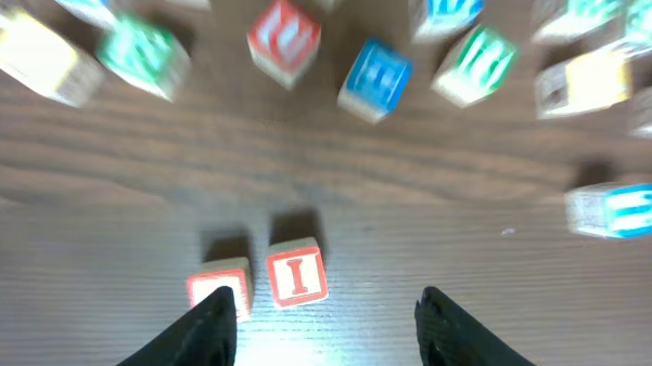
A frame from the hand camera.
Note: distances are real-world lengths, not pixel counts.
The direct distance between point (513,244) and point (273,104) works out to 19 centimeters.
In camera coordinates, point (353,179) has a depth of 23 centimeters.
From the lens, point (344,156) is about 23 centimeters away.
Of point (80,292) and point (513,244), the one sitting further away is point (513,244).
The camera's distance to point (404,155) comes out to 23 centimeters.
